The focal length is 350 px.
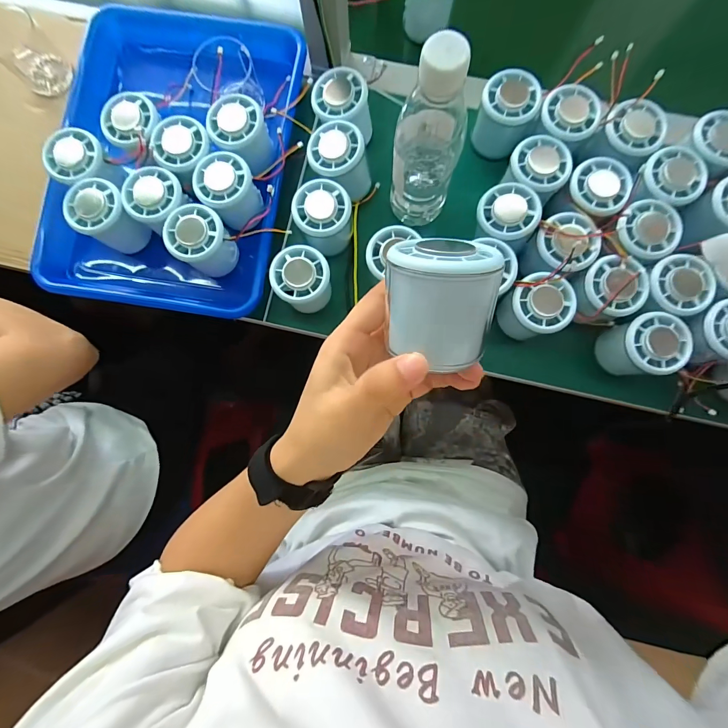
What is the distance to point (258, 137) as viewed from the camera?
0.35m

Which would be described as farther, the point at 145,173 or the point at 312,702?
the point at 145,173

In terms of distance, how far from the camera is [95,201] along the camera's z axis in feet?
1.10

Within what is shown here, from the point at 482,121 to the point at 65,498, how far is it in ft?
2.01

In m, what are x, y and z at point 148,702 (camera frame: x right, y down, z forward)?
(-0.124, 0.195, 0.203)

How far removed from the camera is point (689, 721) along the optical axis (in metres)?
0.20

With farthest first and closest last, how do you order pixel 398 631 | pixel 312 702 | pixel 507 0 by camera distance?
pixel 507 0 → pixel 398 631 → pixel 312 702

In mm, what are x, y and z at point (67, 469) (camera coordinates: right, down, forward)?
(-349, 124, 415)

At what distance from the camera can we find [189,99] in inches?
16.40

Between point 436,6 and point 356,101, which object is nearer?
point 356,101

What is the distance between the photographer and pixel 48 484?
0.38 m

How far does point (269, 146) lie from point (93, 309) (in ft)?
1.51

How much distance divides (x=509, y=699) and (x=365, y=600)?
10.3 cm

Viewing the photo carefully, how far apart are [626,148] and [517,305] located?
19.3 centimetres

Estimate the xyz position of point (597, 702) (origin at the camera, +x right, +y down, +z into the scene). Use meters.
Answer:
(0.133, 0.193, 0.201)

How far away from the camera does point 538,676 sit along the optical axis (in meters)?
0.20

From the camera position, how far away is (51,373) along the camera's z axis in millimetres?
347

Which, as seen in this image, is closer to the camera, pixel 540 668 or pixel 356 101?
pixel 540 668

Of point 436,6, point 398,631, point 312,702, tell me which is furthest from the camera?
point 436,6

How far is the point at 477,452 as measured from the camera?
1.704 feet

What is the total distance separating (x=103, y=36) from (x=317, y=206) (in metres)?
0.33

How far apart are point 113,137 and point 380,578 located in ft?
1.59

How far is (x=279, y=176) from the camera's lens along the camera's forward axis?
368mm
